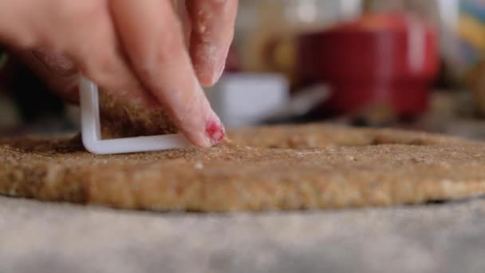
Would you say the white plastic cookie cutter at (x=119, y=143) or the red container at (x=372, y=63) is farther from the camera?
The red container

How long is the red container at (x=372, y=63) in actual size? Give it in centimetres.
12 centimetres

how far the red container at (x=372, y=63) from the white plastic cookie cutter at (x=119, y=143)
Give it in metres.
0.52 metres

